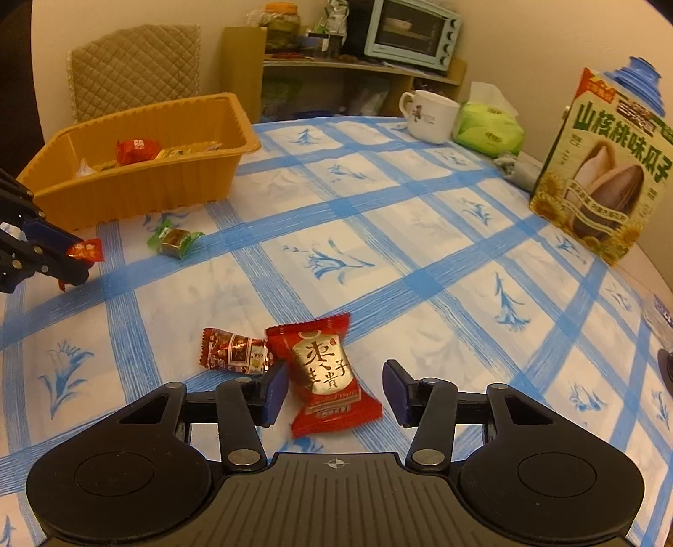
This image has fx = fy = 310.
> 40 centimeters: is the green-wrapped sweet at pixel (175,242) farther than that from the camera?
No.
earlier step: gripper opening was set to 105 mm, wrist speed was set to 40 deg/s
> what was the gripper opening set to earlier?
the gripper opening was set to 105 mm.
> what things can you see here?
there are wrapped sweets, an orange basket, a white mug, a green pack of tissues, a big green and yellow bag, a chair, a shelf with a small oven, and black grippers.
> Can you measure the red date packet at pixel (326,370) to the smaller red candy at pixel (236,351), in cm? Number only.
5.5
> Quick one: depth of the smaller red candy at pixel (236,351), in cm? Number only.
17.3
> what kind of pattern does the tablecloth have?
it's white with crisscrossing blue bands and little blue plant sprigs.
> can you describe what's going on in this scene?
a black gripper is reaching over a covered table, with a red packet between its fingers. a few other wrapped sweets are lying around, and there's an orange basket and part of another black gripper on the left. behind the table are a chair and a wooden shelf with a small oven on it.
